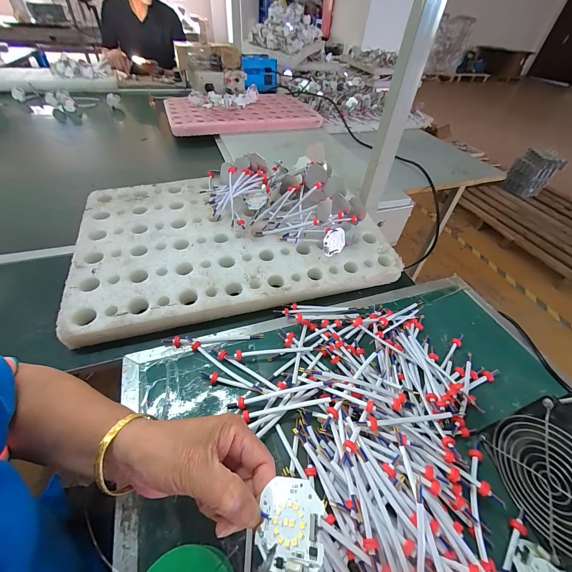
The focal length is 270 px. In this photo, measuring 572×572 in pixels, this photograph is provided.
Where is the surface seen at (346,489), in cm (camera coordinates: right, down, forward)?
(6.2, 20.8, 27.8)

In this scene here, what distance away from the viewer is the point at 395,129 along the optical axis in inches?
20.33

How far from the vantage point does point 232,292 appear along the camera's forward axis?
43.2 cm

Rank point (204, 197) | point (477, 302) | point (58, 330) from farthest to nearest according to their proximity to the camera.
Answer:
point (204, 197)
point (477, 302)
point (58, 330)

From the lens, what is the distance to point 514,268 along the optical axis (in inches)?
70.99

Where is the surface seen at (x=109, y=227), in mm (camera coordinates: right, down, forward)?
(-326, -109, 504)

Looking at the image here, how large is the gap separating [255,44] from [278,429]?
6.663 feet

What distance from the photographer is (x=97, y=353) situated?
38.2 centimetres

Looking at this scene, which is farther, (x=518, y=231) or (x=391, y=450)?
(x=518, y=231)

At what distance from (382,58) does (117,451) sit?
7.962 feet

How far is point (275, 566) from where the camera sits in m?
0.167

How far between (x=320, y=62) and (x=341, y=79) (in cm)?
29.6

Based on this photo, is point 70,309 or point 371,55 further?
point 371,55

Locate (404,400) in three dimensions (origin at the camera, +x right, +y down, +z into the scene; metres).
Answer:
(0.145, 0.141, 0.335)

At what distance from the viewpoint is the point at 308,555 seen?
0.535 feet

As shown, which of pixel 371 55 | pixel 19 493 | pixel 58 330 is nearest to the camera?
pixel 19 493

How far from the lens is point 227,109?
1017 millimetres

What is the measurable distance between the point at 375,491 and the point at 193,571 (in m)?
0.168

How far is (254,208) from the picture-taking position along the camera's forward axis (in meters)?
0.544

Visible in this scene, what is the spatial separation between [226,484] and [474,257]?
7.118 ft

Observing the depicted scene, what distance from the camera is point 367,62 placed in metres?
1.869

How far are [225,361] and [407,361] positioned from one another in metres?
0.255

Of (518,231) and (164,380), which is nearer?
(164,380)
